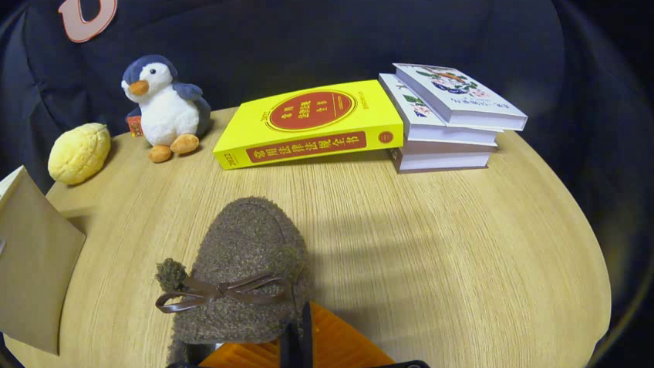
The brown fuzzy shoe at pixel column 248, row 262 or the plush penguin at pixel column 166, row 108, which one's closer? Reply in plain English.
The brown fuzzy shoe sits closer.
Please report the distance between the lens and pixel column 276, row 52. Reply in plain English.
50.9 cm, roughly.
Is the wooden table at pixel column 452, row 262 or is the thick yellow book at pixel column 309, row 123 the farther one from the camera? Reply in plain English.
The farther one is the thick yellow book.
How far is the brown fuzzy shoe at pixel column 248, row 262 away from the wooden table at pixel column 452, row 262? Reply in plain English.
~20.5 cm
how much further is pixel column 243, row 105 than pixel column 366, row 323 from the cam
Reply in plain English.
Pixel column 243, row 105 is farther by 25.3 cm.
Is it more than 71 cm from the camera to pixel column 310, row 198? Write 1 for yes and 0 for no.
0
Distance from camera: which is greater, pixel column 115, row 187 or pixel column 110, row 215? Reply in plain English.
Pixel column 115, row 187 is the farther one.
